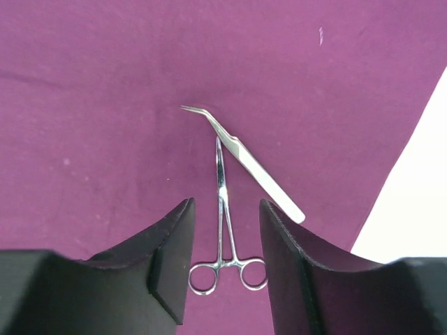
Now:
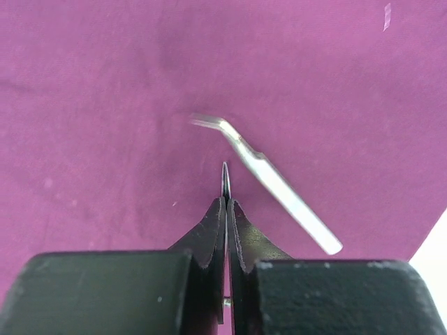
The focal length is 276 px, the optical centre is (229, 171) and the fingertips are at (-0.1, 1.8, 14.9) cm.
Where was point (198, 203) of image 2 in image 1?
[187, 178]
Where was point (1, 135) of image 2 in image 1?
[32, 122]
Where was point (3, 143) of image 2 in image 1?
[33, 128]
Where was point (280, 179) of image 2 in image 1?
[252, 157]
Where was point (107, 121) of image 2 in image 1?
[117, 111]
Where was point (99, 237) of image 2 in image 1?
[105, 209]
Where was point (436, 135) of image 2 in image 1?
[367, 122]
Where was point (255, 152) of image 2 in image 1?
[231, 135]
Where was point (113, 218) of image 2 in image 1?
[117, 192]
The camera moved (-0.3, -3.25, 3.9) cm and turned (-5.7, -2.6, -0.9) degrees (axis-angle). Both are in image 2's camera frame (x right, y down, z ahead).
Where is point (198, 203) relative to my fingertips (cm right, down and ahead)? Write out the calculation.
Match in image 1: (187, 178)
Lens distortion: small
Without the rotation = (187, 178) rotated by (5.7, 2.6, 0.9) degrees = (200, 150)
Parallax in y = 150 - 203 = -53 px
Pixels from centre = 150 - 171 = -21 px
Depth = (focal length · move down - pixels from centre · move ahead) / parallax = (276 · (-3.25) - (-21) · 3.9) / (-53) = (-897 - (-81.9)) / (-53) = -815.1 / (-53) = 15.4 cm
Right of the camera = (x - centre x) · depth / focal length = (198 - 229) · 15.4 / 276 = -1.7 cm
Down from the camera = (y - centre y) · depth / focal length = (203 - 171) · 15.4 / 276 = 1.8 cm
From the fingertips = (right, down, depth) - fingertips = (-1.7, 1.8, 15.4) - (-0.1, 1.8, 14.9) = (-1.6, 0.0, 0.5) cm
Between the fingers? yes
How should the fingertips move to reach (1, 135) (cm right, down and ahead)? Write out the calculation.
Match in image 1: (32, 122)
Lens distortion: small
Without the rotation = (32, 122) rotated by (5.7, 2.6, 0.9) degrees = (47, 92)
Parallax in x = 47 - 1 = 46 px
Pixels from centre = 47 - 229 = -182 px
Depth = (focal length · move right - pixels from centre · move ahead) / parallax = (276 · (-0.3) - (-182) · 3.9) / 46 = (-82.8 - (-709.8)) / 46 = 627 / 46 = 13.6 cm
Right of the camera ≈ -11.4 cm
Down from the camera ≈ -1.8 cm
From the fingertips = (right, down, depth) - fingertips = (-11.4, -1.8, 13.6) - (-0.1, 1.8, 14.9) = (-11.3, -3.6, -1.3) cm
Between the fingers? no
